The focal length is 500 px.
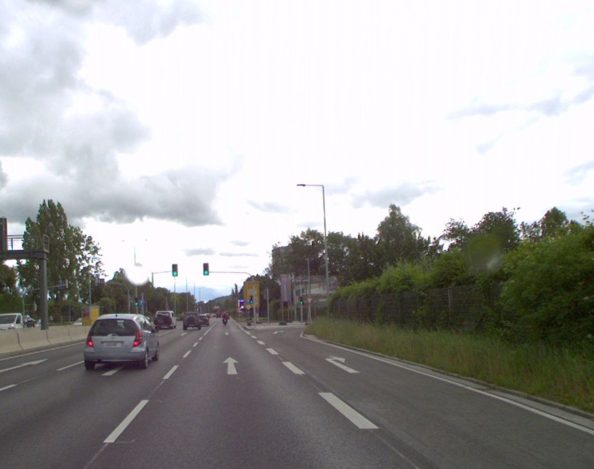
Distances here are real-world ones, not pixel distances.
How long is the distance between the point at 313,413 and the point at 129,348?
22.6 feet

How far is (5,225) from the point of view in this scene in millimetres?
31926

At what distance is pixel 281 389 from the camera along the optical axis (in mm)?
9749

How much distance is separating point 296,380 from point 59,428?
5977 mm

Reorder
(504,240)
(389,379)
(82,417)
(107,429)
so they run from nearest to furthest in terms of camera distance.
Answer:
(107,429) < (82,417) < (389,379) < (504,240)

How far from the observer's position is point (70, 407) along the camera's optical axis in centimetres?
761

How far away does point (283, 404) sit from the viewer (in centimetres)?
812

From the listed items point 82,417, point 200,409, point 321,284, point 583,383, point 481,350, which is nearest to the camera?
point 82,417

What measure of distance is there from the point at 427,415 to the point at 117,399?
5.26 m

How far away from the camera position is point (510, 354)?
37.9 feet

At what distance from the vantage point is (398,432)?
6225mm

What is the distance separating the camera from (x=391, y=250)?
77076 millimetres

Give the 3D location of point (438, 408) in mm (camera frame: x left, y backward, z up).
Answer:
(-2173, -8027, -2715)

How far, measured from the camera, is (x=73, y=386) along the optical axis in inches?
394

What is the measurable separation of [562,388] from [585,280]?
298 cm

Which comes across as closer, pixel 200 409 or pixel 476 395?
pixel 200 409

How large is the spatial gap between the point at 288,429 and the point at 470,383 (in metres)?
6.19

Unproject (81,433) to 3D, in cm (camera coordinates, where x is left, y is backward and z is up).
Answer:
(275, -580, -248)

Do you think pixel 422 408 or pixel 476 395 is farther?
pixel 476 395

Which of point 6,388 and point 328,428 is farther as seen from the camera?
point 6,388

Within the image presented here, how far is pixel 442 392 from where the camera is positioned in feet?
31.8

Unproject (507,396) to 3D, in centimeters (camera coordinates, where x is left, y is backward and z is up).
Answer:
(-362, -922, -286)

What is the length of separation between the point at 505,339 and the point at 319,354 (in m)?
6.35
